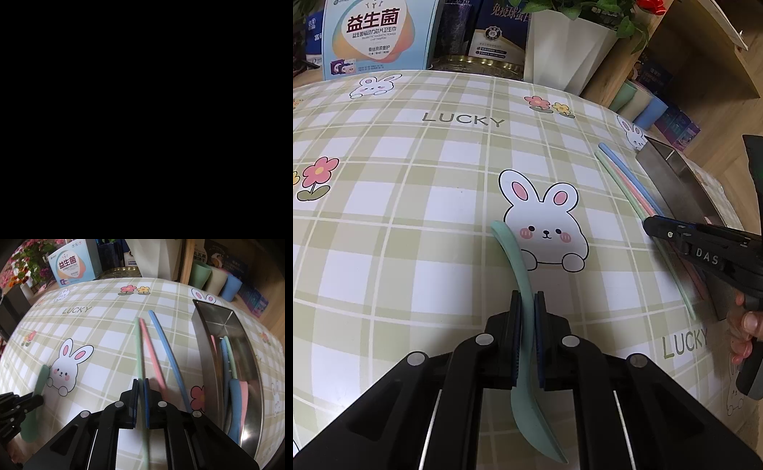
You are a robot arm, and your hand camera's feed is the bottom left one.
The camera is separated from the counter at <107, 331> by 17.2 centimeters.
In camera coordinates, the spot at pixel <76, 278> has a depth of 35.5 centimeters.
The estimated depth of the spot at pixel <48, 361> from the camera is 14.9 centimeters.
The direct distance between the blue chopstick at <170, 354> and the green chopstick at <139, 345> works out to 4.5 centimeters.
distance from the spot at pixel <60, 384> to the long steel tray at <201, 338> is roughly 21.7 centimeters
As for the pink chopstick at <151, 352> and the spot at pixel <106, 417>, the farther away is the pink chopstick at <151, 352>.
